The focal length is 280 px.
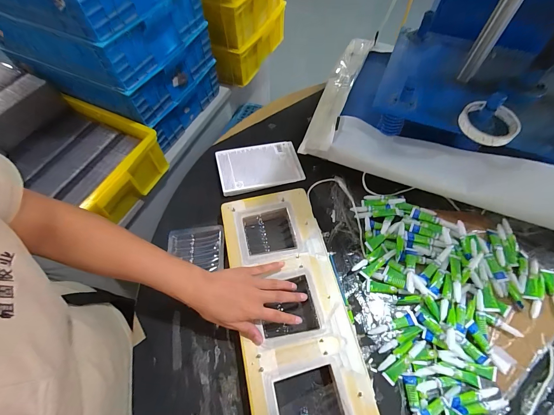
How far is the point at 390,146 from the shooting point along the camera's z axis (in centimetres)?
55.9

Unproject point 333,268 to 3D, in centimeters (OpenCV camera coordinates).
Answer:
(10.0, 10.7, 49.8)

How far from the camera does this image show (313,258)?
19.29 inches

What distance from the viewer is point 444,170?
521 millimetres

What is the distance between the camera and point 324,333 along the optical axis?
43.0 cm

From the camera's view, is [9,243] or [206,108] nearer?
[9,243]

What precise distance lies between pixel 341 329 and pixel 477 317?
22.1 centimetres

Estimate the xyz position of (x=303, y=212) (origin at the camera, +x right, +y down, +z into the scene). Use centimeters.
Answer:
(4.9, 1.0, 53.3)

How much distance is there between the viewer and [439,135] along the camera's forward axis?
1.738 feet

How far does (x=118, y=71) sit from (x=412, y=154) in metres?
0.674

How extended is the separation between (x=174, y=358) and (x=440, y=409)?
39.8 centimetres

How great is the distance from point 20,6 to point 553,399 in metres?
1.204

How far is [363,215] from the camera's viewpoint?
1.859 feet

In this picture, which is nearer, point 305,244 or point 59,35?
point 305,244

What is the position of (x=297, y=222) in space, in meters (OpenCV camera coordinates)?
(0.038, 0.028, 0.523)

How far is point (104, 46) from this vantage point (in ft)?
1.984

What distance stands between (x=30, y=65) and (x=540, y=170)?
1240 mm

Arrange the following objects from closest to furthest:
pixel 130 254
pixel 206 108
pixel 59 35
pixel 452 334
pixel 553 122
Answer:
pixel 130 254 < pixel 452 334 < pixel 553 122 < pixel 59 35 < pixel 206 108

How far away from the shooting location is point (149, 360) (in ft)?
1.465

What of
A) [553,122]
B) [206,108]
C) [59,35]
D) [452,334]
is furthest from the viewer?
[206,108]

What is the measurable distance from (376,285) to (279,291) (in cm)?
17.8

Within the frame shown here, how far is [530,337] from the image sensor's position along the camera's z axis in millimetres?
454

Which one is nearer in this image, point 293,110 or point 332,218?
point 332,218
